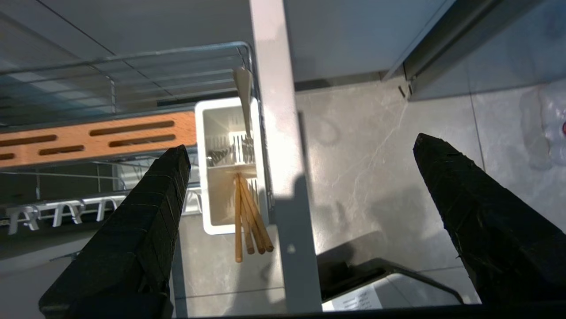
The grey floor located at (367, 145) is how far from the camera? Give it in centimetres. 88
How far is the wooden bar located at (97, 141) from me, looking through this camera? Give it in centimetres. 35
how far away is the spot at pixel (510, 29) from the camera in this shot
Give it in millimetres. 485
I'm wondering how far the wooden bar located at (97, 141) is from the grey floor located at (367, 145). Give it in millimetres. 720
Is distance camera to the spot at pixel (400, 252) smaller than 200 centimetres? yes
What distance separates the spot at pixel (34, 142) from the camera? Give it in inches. 14
